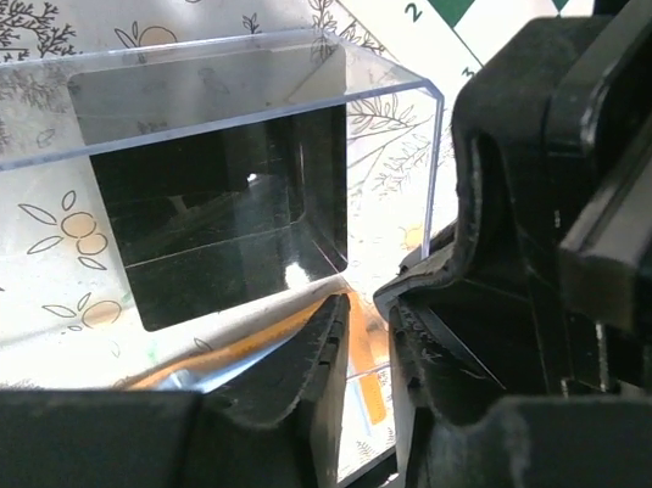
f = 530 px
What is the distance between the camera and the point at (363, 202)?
21.3 cm.
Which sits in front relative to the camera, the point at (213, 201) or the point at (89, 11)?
The point at (89, 11).
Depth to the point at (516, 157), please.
5.4 cm.
